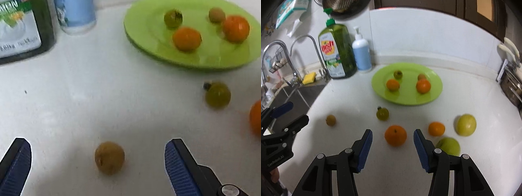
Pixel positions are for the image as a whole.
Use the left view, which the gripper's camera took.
Q1. What's the small brownish fruit at [110, 158]'s width (inches)? Roughly is fine. Reply in plain English.
A1. I'd estimate 1 in.

